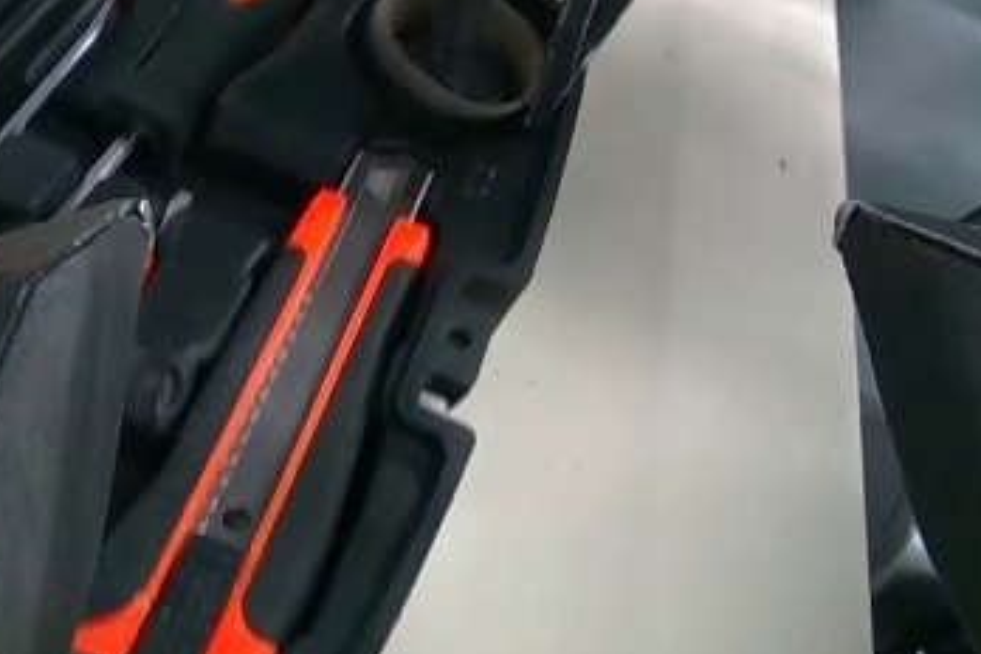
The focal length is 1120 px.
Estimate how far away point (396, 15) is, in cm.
28.6
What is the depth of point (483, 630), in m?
0.214
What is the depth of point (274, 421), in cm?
21.1
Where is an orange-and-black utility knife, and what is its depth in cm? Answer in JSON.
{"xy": [218, 556], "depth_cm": 19.4}
